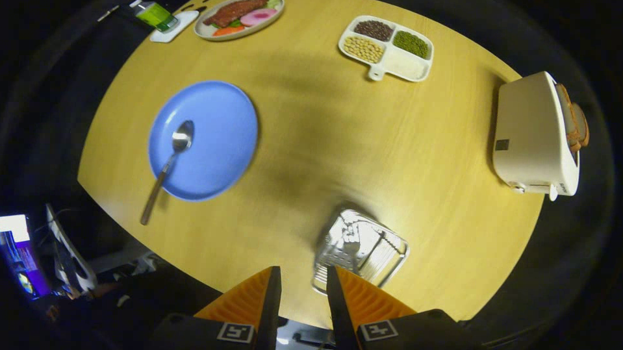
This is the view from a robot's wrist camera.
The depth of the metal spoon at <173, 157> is 31 centimeters.
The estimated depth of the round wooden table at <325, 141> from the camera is 30 centimeters.
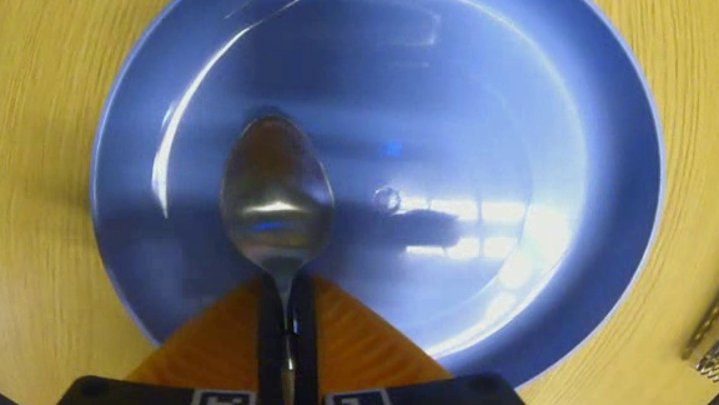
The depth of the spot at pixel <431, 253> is 15 centimeters.
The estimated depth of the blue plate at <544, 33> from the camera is 13 centimeters.
